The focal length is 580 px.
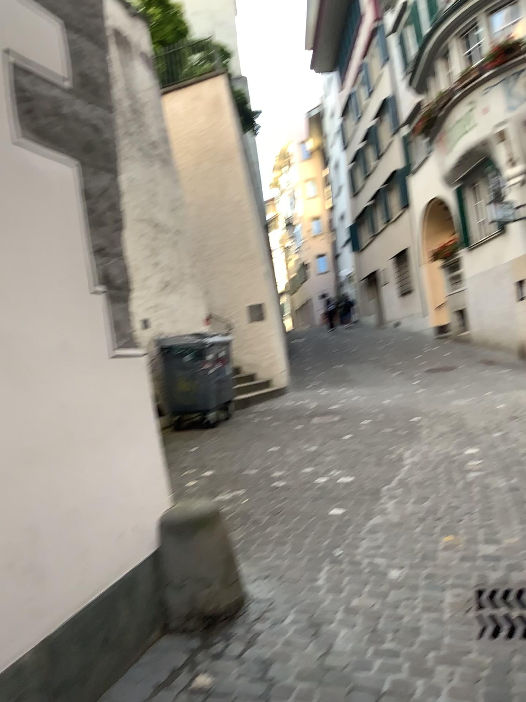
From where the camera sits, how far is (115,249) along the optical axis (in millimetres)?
2734

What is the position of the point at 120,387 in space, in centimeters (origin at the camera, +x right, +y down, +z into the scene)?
(-63, 19, 260)

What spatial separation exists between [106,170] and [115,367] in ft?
3.05

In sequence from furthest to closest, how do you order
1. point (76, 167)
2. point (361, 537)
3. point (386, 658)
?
point (361, 537) > point (76, 167) > point (386, 658)

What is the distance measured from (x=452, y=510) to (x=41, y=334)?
2.72 metres

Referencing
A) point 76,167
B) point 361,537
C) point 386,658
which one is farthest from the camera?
point 361,537

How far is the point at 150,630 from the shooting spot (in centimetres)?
249

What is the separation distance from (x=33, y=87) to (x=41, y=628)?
6.59 ft

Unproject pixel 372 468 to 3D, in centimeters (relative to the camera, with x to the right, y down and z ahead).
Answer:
(92, 104, 482)

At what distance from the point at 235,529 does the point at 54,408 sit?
189 centimetres

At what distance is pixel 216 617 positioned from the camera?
2.55 metres

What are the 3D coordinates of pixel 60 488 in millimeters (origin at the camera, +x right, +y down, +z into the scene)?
(-743, 533, 2152)

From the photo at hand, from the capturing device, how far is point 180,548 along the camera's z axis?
2.55 m

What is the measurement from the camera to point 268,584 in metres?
2.88

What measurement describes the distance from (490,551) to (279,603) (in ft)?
3.80

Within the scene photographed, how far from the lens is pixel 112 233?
2.73m

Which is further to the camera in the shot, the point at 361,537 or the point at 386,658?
the point at 361,537

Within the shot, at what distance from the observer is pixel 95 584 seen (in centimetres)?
224

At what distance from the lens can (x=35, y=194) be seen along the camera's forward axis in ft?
7.38

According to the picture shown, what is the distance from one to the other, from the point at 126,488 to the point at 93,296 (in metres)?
0.84

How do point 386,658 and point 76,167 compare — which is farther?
point 76,167

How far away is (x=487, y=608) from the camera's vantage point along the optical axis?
244 centimetres
